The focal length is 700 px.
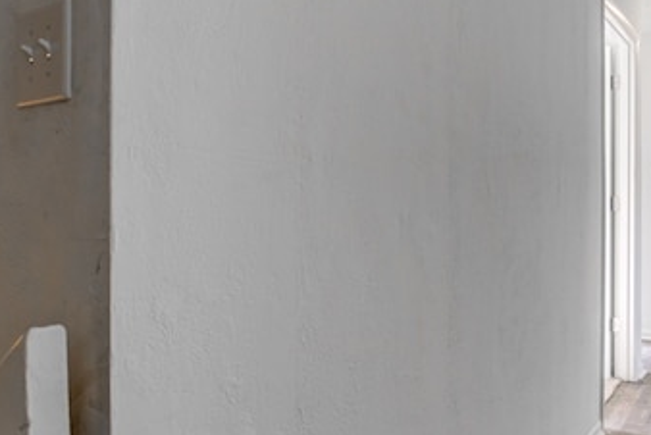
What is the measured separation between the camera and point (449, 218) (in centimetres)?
156

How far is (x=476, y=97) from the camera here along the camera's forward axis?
1.69 metres

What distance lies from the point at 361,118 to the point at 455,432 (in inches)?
31.9

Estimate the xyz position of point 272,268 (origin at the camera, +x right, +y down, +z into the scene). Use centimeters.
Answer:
(-7, 7, 104)

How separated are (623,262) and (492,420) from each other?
236 cm

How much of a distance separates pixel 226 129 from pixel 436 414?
870mm

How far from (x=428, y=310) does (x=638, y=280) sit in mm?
2870

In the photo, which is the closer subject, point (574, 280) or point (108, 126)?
point (108, 126)

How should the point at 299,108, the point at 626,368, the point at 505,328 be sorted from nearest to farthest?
the point at 299,108 → the point at 505,328 → the point at 626,368

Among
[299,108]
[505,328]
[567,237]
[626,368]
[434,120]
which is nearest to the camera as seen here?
[299,108]

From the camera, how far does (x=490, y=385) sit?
1.80 m

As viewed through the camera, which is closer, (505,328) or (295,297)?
(295,297)

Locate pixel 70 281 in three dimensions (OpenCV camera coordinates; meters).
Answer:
(-0.29, 0.07, 0.86)

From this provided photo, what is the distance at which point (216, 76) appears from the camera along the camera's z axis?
941 millimetres

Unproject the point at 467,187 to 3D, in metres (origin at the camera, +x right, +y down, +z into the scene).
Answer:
(0.34, -0.07, 1.64)

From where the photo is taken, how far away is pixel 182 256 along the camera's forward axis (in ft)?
2.95

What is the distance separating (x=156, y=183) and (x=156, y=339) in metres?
0.18

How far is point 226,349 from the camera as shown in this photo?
0.97 meters

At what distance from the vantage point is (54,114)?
88 cm

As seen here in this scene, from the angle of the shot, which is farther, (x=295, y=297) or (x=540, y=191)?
(x=540, y=191)

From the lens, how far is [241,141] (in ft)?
3.22

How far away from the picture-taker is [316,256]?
1.13m

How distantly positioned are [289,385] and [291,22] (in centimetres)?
55
